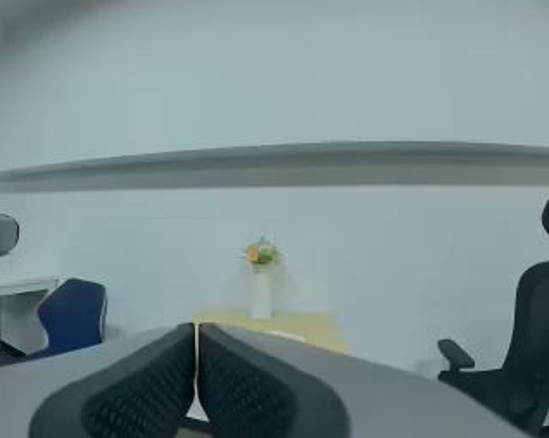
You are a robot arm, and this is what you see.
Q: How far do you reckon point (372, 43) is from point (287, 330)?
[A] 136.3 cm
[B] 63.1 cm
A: [A] 136.3 cm
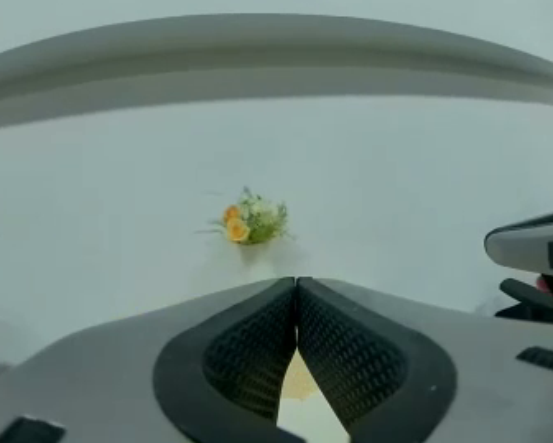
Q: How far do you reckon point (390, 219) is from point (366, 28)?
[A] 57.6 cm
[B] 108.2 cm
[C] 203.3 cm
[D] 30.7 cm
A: [A] 57.6 cm
